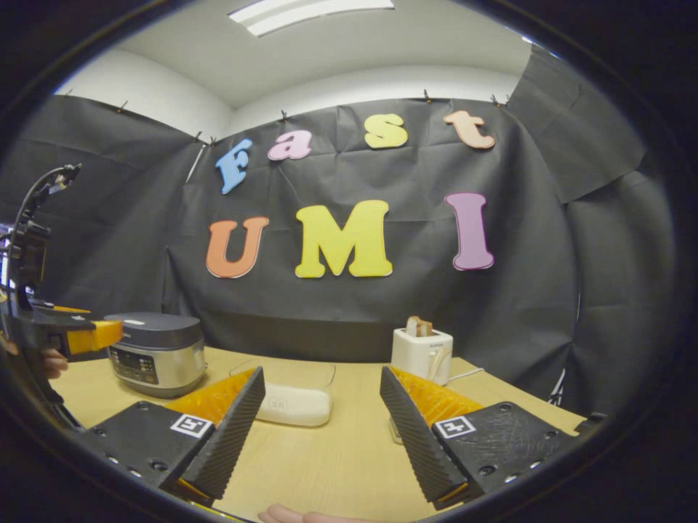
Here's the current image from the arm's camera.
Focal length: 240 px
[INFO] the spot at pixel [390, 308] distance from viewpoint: 30.0 inches.
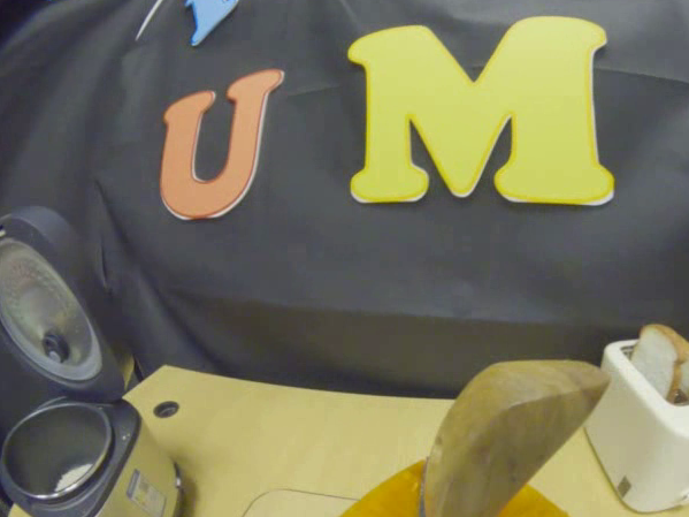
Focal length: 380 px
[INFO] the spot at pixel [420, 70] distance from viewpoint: 18.5 inches.
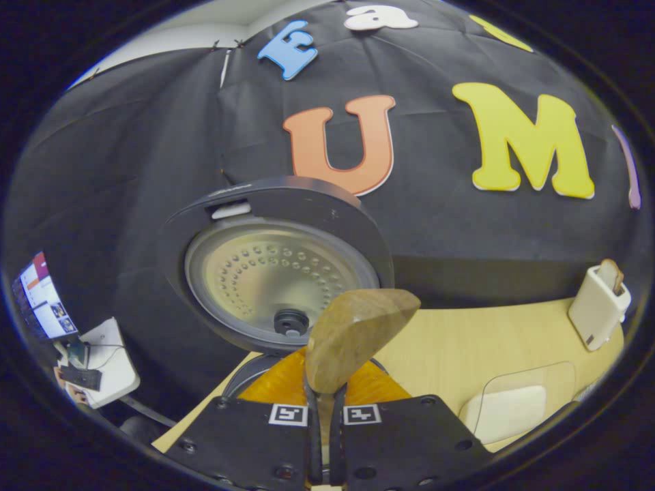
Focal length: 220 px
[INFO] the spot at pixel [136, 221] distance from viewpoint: 20.0 inches.
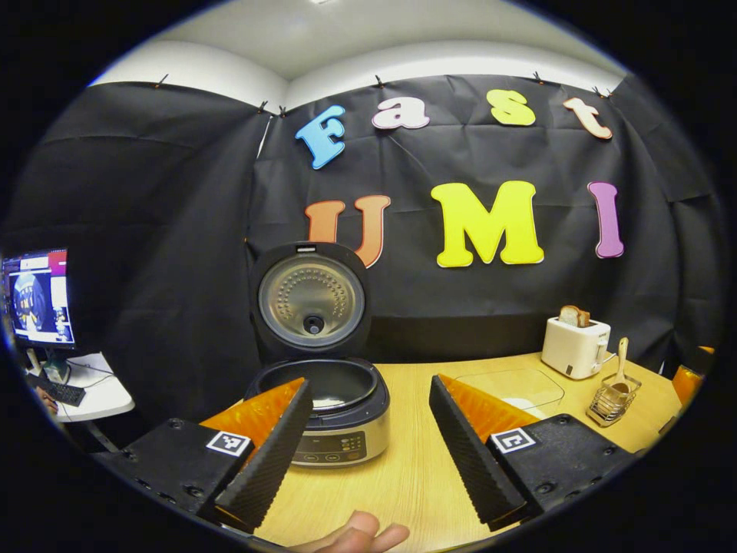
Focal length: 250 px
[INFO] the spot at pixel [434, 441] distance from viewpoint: 12.7 inches.
